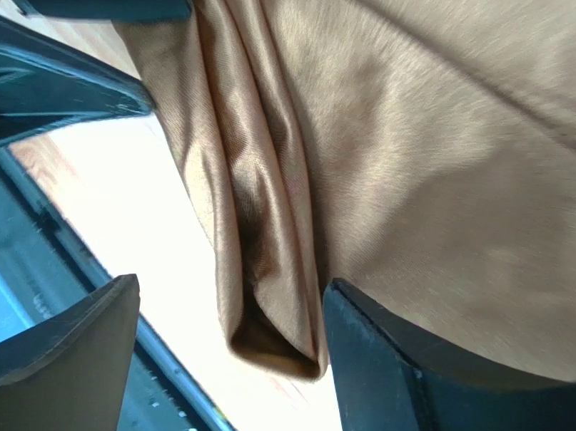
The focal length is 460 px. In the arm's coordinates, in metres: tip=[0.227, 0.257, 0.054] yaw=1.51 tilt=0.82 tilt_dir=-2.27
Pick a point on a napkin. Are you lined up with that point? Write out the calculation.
Napkin: pixel (445, 169)
Where the gripper would land if lowered vertically: (285, 250)
Error right in the image ≈ 0.047 m
Error up in the image ≈ 0.038 m
Image right, in the arm's axes = (cos(yaw), sin(yaw)) = (cos(1.51), sin(1.51)) = (0.061, 0.998)
Image up, in the arm's axes = (-sin(yaw), cos(yaw)) = (-0.998, 0.061)
Move = error right × image right + error up × image up = 0.047 × (0.061, 0.998) + 0.038 × (-0.998, 0.061) = (-0.035, 0.049) m
New position = tip + move = (0.227, 0.257) + (-0.035, 0.049) = (0.192, 0.306) m
Distance to move = √((-0.035)² + 0.049²) = 0.060 m
Lined up (within 0.02 m)? 0.060 ≥ 0.02, so no
